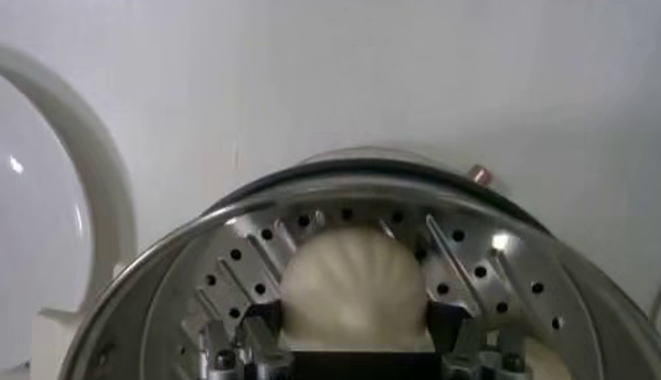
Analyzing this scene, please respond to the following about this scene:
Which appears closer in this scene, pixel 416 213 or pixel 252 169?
pixel 416 213

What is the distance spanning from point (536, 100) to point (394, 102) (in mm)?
117

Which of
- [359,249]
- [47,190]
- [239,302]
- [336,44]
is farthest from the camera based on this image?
[47,190]

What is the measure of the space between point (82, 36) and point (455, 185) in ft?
1.197

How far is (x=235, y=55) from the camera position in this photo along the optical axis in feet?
1.235

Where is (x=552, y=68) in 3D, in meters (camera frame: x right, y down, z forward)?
(0.181, -0.099, 0.355)

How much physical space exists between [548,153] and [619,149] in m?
0.057

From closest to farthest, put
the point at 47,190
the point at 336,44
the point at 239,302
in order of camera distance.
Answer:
the point at 239,302
the point at 336,44
the point at 47,190

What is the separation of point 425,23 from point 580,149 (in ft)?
0.549

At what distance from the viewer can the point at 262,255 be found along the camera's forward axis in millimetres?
254

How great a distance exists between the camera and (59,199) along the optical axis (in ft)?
1.313

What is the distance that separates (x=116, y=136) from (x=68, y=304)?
0.170 metres

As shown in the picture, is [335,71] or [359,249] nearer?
[359,249]

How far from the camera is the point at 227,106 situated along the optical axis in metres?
0.385

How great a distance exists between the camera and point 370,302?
21.9 centimetres

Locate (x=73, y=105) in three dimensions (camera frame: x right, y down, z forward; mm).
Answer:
(-234, -76, 398)

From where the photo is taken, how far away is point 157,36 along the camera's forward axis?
0.380m

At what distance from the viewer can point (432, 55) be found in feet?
1.188

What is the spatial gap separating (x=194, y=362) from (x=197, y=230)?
4.46 inches

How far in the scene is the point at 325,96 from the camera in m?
0.376

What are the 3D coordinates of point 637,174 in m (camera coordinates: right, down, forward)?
(0.260, -0.013, 0.363)

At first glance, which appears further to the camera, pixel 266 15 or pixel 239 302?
pixel 266 15

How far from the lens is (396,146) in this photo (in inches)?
14.89
